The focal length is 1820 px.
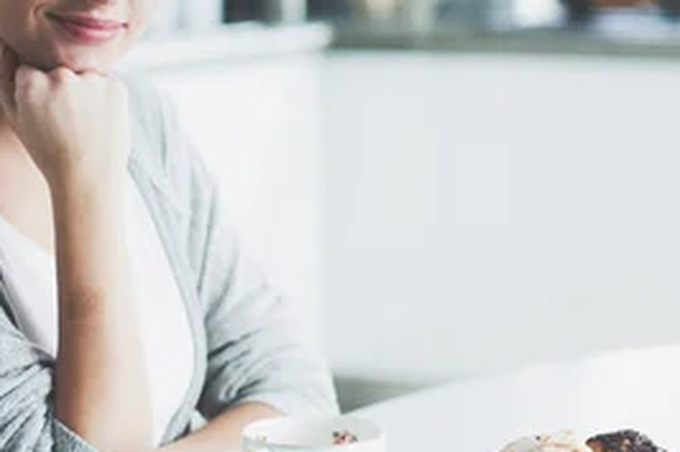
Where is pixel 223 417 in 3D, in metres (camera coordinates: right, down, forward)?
(-0.09, 0.15, 1.47)

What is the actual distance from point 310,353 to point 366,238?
2.27 meters

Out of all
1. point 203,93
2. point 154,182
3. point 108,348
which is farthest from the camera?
point 203,93

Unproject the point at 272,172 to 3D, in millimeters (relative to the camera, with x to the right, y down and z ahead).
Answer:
(-139, -110, 3734)

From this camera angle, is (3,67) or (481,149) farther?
(481,149)

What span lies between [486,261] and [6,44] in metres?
2.40

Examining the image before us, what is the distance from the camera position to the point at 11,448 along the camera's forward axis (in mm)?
1215

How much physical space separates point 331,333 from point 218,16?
2.43 ft

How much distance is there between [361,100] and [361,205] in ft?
0.75

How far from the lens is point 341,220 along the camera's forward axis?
3.92 m

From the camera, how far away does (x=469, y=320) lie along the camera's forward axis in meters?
3.80

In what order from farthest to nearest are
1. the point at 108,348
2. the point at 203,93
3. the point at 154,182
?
the point at 203,93 → the point at 154,182 → the point at 108,348

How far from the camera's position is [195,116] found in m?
3.48

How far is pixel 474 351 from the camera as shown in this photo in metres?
3.81

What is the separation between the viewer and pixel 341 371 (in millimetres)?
3999

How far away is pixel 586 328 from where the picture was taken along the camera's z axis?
367 cm

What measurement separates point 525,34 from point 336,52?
448mm

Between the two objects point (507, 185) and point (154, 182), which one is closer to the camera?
point (154, 182)

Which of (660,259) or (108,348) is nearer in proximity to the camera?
(108,348)

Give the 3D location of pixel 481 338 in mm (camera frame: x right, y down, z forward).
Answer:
(294, 233, 3795)

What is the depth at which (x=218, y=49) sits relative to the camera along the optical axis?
3487 millimetres

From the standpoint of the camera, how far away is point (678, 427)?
4.73 feet

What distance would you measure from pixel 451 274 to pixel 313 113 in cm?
45
